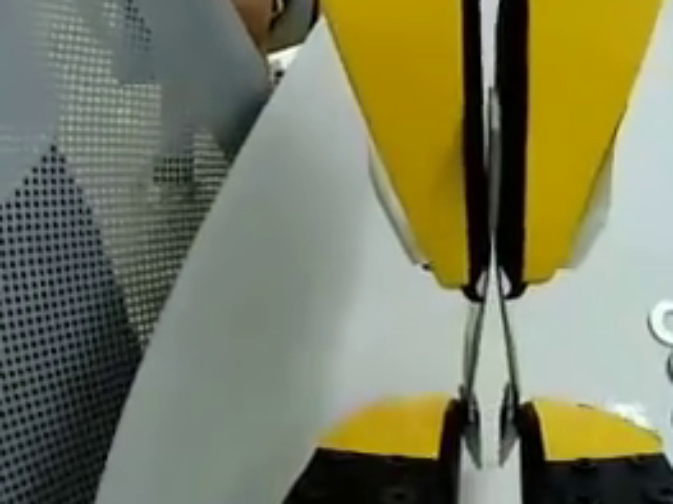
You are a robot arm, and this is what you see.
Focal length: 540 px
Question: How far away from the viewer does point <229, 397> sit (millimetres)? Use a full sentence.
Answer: Point <229, 397> appears at a camera distance of 169 mm.

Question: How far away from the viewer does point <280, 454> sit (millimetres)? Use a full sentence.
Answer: Point <280, 454> appears at a camera distance of 156 mm.

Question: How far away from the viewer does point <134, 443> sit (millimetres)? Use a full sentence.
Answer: Point <134, 443> appears at a camera distance of 160 mm.

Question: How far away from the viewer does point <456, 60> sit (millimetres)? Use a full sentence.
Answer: Point <456, 60> appears at a camera distance of 62 mm.

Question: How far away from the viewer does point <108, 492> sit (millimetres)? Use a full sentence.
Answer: Point <108, 492> appears at a camera distance of 149 mm.

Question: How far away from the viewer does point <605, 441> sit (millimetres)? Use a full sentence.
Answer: Point <605, 441> appears at a camera distance of 86 mm.

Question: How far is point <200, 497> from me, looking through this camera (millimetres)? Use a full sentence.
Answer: Along the camera's viewing axis, point <200, 497> is 148 mm out.

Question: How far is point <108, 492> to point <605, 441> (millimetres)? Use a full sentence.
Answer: The segment joining point <108, 492> and point <605, 441> has a length of 143 mm.

